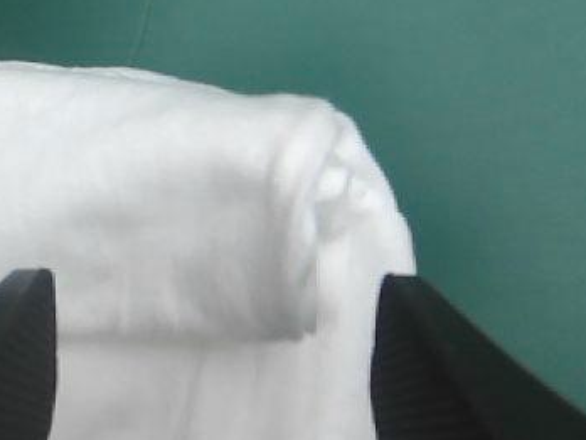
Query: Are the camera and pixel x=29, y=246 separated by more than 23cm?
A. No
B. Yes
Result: A.
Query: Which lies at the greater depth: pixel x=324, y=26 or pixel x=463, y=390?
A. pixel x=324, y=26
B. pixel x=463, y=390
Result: A.
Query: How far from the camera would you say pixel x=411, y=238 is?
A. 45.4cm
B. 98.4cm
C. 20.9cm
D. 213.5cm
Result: C.
